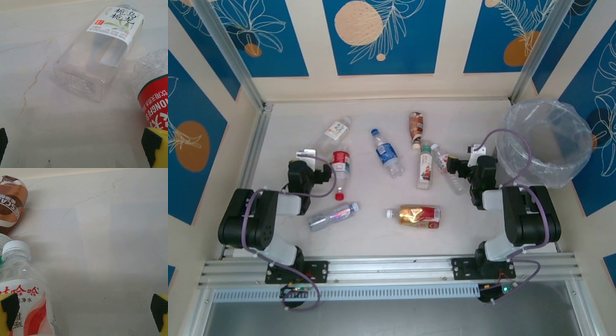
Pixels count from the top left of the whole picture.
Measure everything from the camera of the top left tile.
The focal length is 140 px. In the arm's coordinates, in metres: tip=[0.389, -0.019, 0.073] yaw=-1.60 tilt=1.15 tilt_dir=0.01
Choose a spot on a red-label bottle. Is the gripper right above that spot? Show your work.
Red-label bottle: pixel (163, 94)
Going straight down, the gripper lands at: (78, 155)
Error right in the image ≈ 0.073 m
Error up in the image ≈ 0.031 m
Image right, in the arm's axes = (cos(yaw), sin(yaw)) = (cos(-1.60), sin(-1.60)) = (-0.029, -1.000)
Image up, in the arm's axes = (-sin(yaw), cos(yaw)) = (1.000, -0.029)
Move = error right * image right + error up * image up = 0.073 * (-0.029, -1.000) + 0.031 * (1.000, -0.029) = (0.029, -0.074) m
New position = tip + move = (0.389, -0.019) + (0.029, -0.074) = (0.418, -0.093) m
Distance to move = sqrt(0.029^2 + (-0.074)^2) = 0.079 m
Lined up (within 0.02 m)? 0.079 >= 0.02, so no
